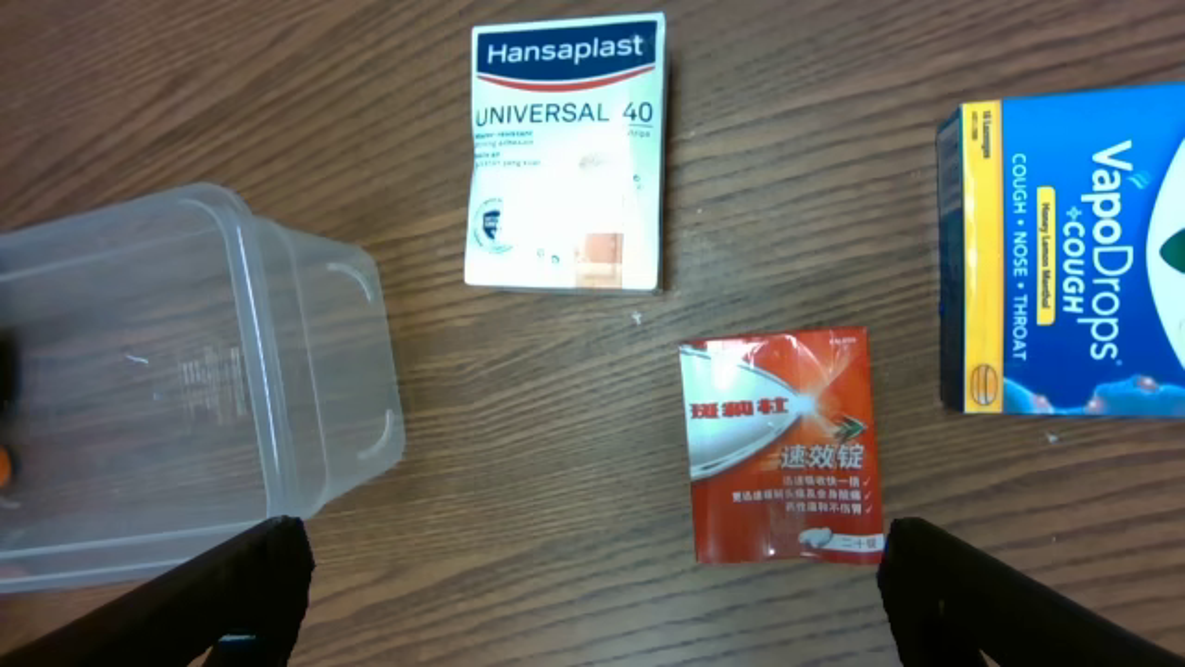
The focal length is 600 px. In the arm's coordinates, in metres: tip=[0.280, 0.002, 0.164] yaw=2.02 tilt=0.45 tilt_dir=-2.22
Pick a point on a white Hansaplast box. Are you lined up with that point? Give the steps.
White Hansaplast box: pixel (569, 75)
Going straight down, the gripper lands at: (673, 399)
Gap right in the picture ≈ -0.039 m
Gap up in the picture ≈ 0.131 m
Picture right, in the arm's axes = (cos(yaw), sin(yaw)) = (cos(2.02), sin(2.02)) = (-0.434, 0.901)
Picture up, in the arm's axes = (-sin(yaw), cos(yaw)) = (-0.901, -0.434)
Move = gap right × picture right + gap up × picture up = -0.039 × (-0.434, 0.901) + 0.131 × (-0.901, -0.434) = (-0.101, -0.092) m
Target = tip + move = (0.280, 0.002) + (-0.101, -0.092) = (0.179, -0.090) m
Length of the move = √((-0.101)² + (-0.092)²) = 0.137 m
Lined up (within 0.02 m)? 0.137 ≥ 0.02, so no
